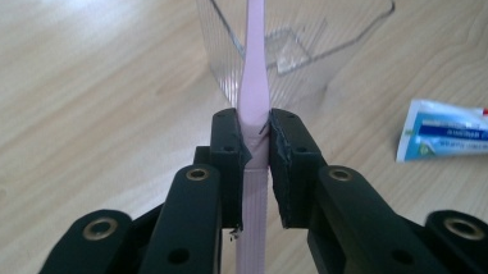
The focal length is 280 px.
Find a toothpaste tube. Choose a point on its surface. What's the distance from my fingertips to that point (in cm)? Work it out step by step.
Where the fingertips would meet: at (260, 142), depth ≈ 11.2 cm
Toothpaste tube: at (447, 129), depth ≈ 23.8 cm
Forward = object depth - fingertip depth = 23.8 - 11.2 = 12.6 cm
Right of the fingertips ≈ 17.3 cm
Down from the fingertips ≈ -0.8 cm
Straight-line distance = √(forward² + right² + down²) = √(12.6² + 17.3² + (-0.8)²) = 21.4 cm
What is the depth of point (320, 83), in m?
0.26
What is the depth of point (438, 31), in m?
0.31
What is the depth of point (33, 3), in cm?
29.3
